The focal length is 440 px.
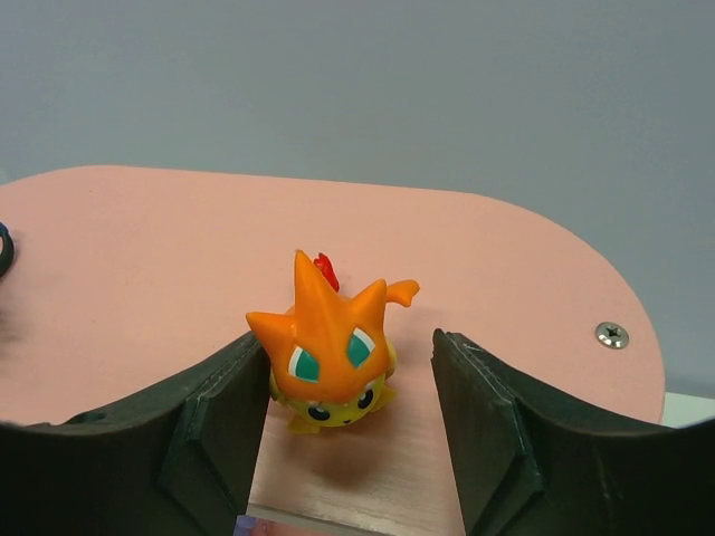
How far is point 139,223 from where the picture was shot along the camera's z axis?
250 millimetres

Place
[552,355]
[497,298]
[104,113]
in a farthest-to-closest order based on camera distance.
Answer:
[104,113]
[497,298]
[552,355]

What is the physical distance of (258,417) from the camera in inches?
4.70

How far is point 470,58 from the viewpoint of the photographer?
1.195ft

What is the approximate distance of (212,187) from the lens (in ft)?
0.888

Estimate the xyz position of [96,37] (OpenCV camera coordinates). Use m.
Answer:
(-0.267, -0.237, 0.448)

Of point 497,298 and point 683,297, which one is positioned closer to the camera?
point 497,298

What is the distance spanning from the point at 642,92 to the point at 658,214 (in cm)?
12.5

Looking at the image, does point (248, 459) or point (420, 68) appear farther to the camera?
point (420, 68)

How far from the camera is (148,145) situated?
1.735ft

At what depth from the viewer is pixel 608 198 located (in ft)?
1.355

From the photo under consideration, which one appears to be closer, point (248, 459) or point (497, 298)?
point (248, 459)

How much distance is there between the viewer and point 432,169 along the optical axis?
44.6 centimetres

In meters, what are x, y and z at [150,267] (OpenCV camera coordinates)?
(-0.105, 0.000, 0.224)

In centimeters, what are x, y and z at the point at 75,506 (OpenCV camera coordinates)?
(-3.2, 2.7, 5.0)

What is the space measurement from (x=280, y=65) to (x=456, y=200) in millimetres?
261

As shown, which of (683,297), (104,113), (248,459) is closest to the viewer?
(248,459)

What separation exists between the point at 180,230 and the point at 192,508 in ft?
0.621

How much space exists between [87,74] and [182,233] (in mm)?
371

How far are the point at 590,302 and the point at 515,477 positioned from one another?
140mm

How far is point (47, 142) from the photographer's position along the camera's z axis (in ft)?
1.885

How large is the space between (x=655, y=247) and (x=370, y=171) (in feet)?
0.974

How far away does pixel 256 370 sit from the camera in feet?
0.388
